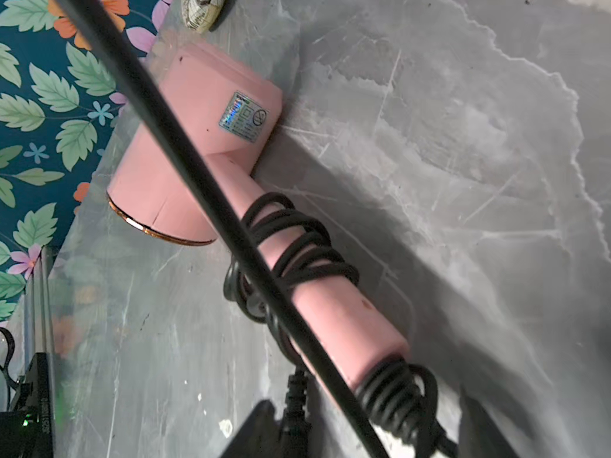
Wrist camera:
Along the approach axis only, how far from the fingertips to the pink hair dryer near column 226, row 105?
174 mm.
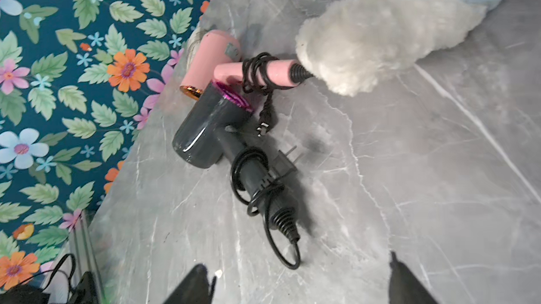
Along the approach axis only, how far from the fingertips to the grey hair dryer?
292 mm.
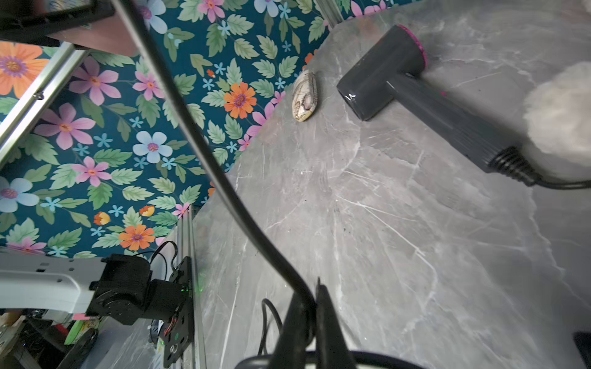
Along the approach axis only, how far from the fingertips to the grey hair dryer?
258 mm.
